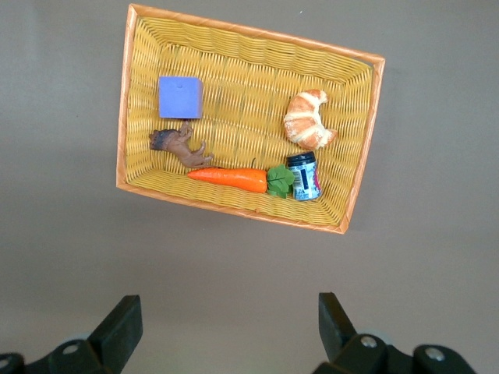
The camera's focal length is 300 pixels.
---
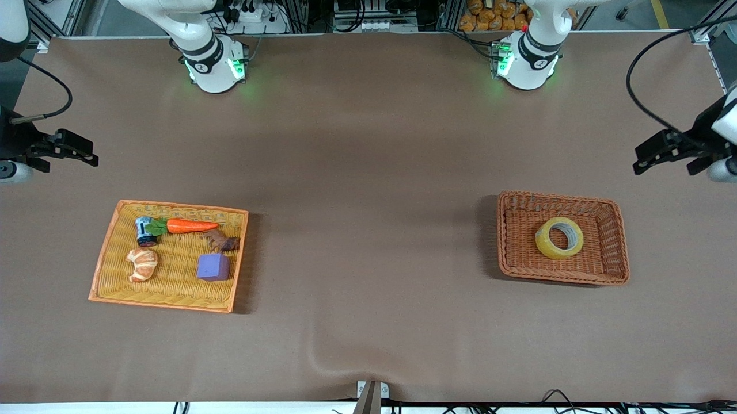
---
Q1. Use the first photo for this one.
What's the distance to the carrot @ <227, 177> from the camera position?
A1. 20.5 inches

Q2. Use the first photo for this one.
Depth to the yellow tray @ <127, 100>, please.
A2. 18.3 inches

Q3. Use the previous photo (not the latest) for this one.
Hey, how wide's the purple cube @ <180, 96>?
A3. 2.6 inches

